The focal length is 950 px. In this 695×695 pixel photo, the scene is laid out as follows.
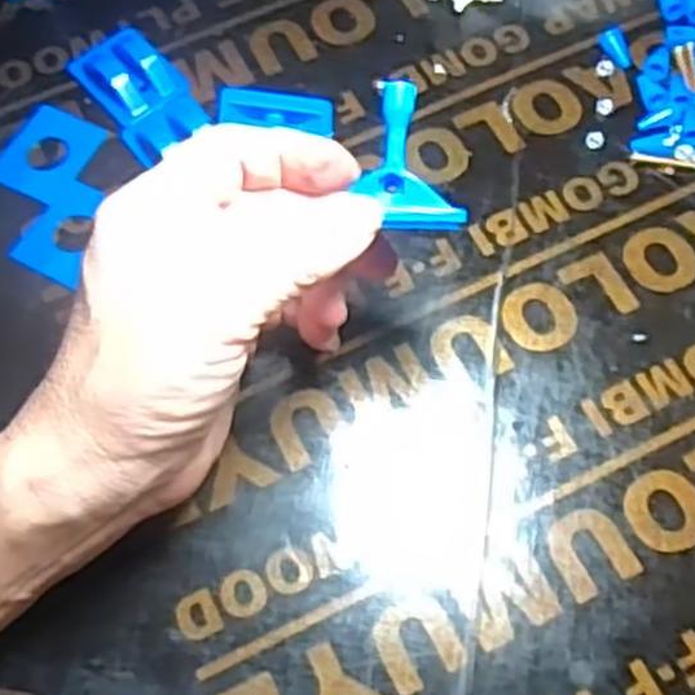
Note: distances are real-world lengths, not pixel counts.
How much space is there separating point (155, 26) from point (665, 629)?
1.047 feet

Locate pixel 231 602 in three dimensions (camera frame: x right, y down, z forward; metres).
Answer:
(-0.038, 0.084, 0.311)

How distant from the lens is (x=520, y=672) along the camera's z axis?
0.988 ft

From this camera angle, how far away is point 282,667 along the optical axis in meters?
0.302

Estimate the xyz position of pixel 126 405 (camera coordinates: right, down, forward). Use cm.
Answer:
(-5.9, 1.5, 25.0)

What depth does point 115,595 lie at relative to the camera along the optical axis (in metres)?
0.313

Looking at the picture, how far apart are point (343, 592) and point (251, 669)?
0.038 meters

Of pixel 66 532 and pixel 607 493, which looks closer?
pixel 66 532

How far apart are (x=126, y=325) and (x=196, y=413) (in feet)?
0.099

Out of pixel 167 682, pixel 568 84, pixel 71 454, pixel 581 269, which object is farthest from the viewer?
pixel 568 84

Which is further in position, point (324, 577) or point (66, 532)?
point (324, 577)

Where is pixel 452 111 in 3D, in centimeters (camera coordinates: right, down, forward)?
(4.3, -9.8, 39.4)

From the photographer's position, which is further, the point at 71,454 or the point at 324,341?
the point at 324,341

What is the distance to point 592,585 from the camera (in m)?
0.312

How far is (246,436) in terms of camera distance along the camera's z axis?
1.093 ft

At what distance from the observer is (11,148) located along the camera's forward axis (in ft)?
1.275

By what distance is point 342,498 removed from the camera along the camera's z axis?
12.80 inches

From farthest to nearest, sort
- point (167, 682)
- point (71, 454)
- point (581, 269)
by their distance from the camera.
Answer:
point (581, 269)
point (167, 682)
point (71, 454)

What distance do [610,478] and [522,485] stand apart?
0.031m

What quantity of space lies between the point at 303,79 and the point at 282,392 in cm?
14.6

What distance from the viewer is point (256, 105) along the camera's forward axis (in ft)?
1.254

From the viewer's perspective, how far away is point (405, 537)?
12.61 inches
